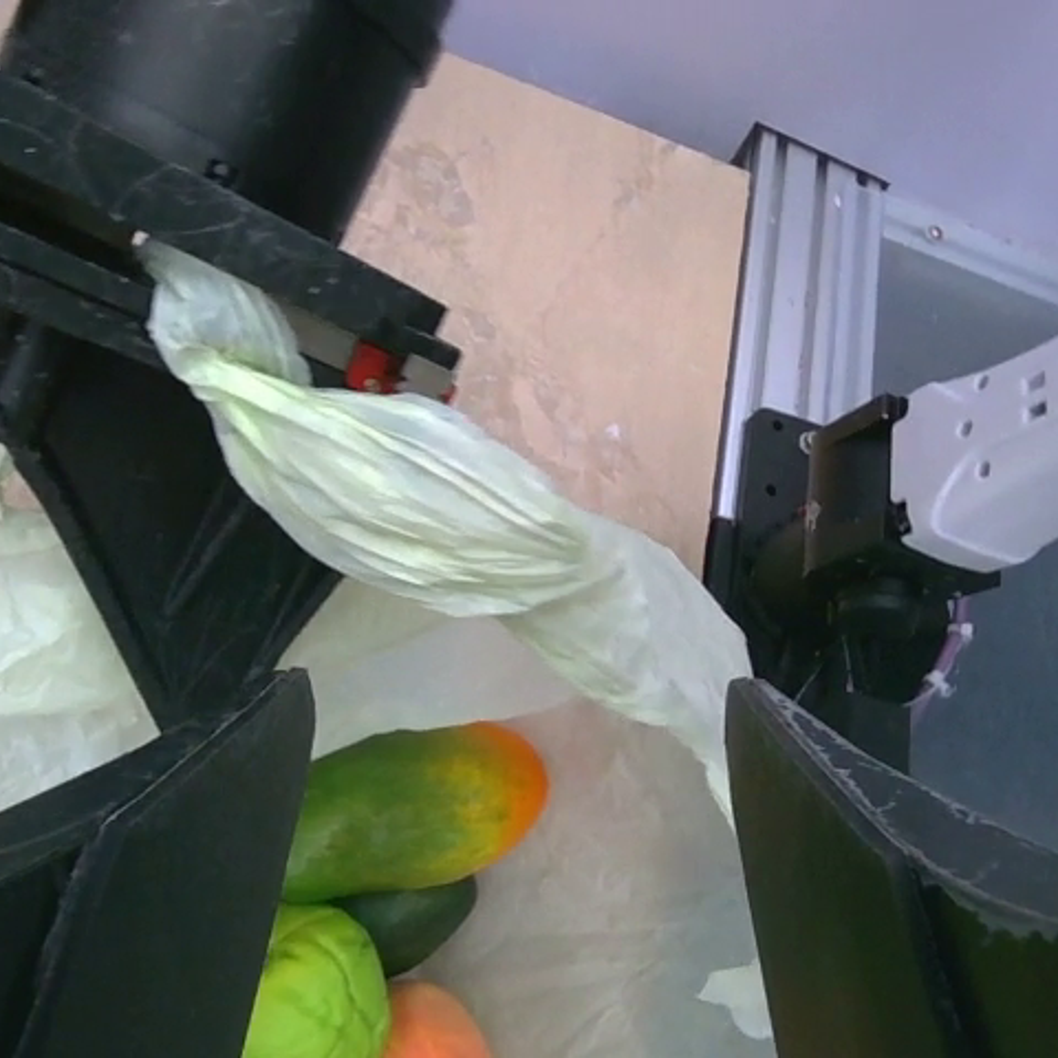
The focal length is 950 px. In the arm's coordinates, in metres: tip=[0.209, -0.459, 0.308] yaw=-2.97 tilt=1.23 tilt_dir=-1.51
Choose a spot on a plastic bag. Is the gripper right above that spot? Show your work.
Plastic bag: at (624, 898)
Going straight down, the gripper lands at: (377, 804)
Offset right in the image ≈ 0.128 m
Offset up in the image ≈ -0.029 m
Image right, in the arm's axes = (cos(yaw), sin(yaw)) = (cos(-2.97), sin(-2.97)) = (-0.985, -0.171)
Image up, in the arm's axes = (-sin(yaw), cos(yaw)) = (0.171, -0.985)
Move = offset right · image right + offset up · image up = 0.128 · (-0.985, -0.171) + (-0.029) · (0.171, -0.985) = (-0.131, 0.007) m
New position = tip + move = (0.209, -0.459) + (-0.131, 0.007) = (0.078, -0.452) m
Distance to move = √((-0.131)² + 0.007²) = 0.131 m
Lined up (within 0.02 m)? 0.131 ≥ 0.02, so no
